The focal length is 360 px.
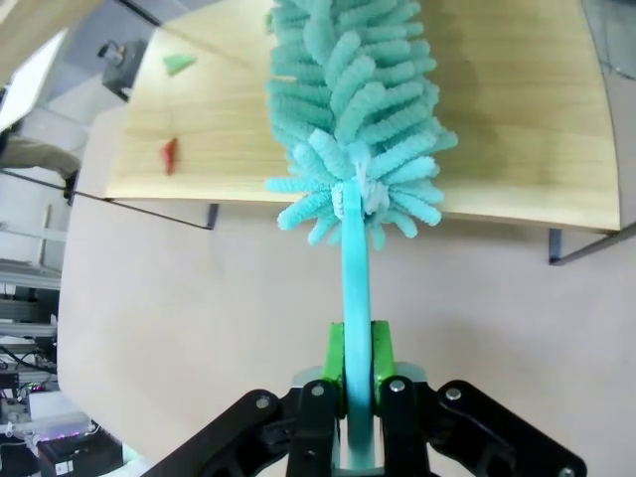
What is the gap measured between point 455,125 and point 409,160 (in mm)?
60

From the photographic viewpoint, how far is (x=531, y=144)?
155 millimetres

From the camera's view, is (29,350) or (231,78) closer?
(231,78)

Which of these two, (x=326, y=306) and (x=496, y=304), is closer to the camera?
(x=496, y=304)

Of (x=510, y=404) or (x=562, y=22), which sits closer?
(x=562, y=22)

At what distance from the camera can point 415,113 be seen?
0.136 m

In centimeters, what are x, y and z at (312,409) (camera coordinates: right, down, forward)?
(0.1, 4.6, 9.5)

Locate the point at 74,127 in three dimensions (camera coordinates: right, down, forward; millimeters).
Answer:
(-1487, -759, 1854)

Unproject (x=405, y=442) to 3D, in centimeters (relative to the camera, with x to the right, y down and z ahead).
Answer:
(2.4, 4.9, 8.0)

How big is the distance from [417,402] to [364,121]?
0.344 ft

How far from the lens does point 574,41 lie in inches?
5.73

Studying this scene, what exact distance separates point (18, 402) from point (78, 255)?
1530 millimetres

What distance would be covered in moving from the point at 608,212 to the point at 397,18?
140mm

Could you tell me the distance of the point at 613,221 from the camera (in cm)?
13.3

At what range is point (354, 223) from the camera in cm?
13.6

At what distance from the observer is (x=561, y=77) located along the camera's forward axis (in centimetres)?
14.9

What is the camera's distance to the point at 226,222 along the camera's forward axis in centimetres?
42.4

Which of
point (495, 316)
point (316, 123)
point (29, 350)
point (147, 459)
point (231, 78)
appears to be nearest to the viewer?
point (316, 123)

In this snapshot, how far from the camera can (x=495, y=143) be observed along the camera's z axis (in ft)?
0.535

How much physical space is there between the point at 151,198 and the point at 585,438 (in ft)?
1.438

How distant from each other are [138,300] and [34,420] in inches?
64.38

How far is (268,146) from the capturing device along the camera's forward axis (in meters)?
0.218

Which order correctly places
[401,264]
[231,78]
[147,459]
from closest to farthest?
1. [231,78]
2. [401,264]
3. [147,459]
